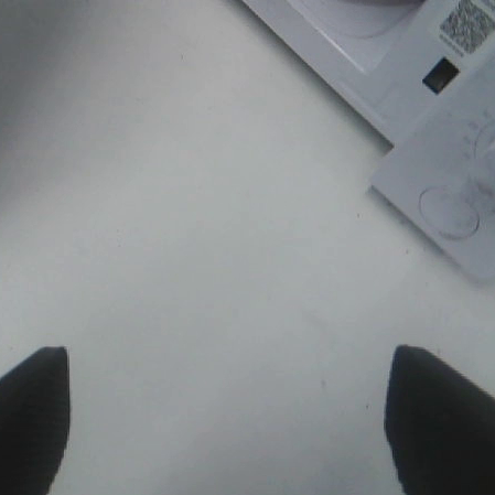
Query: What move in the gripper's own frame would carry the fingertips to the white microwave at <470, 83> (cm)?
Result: Right 11.2 centimeters, up 5.0 centimeters, forward 15.9 centimeters
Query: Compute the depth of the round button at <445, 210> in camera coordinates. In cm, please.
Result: 31.8 centimeters
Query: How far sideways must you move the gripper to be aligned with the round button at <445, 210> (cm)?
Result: Right 12.7 centimeters
